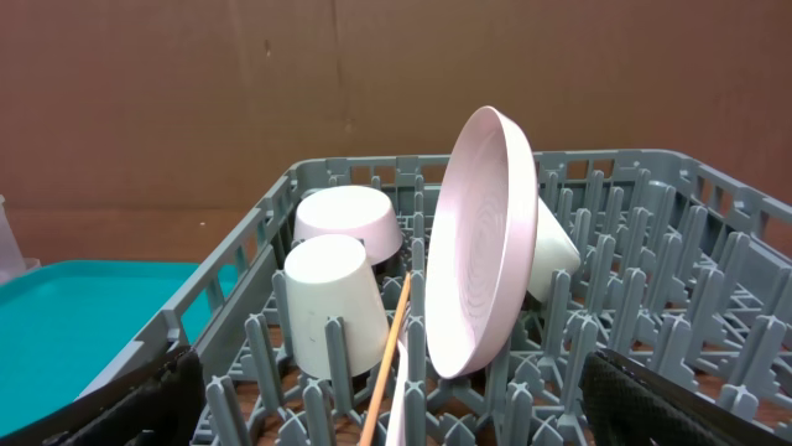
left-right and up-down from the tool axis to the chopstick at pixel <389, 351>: left 0.3 centimetres, down 13.7 centimetres
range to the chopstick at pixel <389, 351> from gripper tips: 20.8 centimetres
